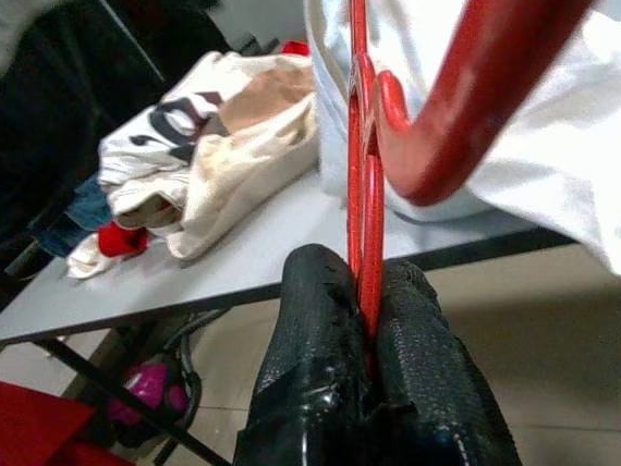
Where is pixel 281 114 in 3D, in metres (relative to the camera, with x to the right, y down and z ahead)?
(-0.031, -0.126, 0.469)

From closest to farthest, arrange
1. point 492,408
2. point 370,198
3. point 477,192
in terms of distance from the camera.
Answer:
point 492,408, point 370,198, point 477,192

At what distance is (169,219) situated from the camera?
52.2cm

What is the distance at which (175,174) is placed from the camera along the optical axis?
503 mm

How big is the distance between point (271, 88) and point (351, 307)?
45.6 centimetres

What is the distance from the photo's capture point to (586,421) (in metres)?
0.765

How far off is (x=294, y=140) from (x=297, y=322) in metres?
0.408

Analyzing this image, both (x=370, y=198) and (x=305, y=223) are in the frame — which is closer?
(x=370, y=198)

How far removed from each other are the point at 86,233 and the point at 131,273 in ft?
0.861

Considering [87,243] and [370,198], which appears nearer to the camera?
[370,198]

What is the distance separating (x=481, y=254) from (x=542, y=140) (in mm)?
60

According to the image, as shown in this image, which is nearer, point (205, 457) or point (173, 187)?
point (173, 187)

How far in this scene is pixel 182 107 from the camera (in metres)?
0.558

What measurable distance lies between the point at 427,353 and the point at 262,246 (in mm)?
318

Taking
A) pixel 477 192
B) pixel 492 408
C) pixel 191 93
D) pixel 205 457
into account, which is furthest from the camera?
pixel 205 457

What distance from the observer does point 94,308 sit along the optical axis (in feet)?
1.702

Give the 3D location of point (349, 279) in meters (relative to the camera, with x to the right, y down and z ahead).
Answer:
(0.007, 0.008, 0.077)

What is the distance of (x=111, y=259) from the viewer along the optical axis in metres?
0.598

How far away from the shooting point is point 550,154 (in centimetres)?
19.8

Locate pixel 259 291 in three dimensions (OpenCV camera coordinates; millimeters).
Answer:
(-38, 44, 335)

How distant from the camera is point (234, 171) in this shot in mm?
443

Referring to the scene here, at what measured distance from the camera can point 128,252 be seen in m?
0.560

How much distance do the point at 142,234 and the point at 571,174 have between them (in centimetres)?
49.6
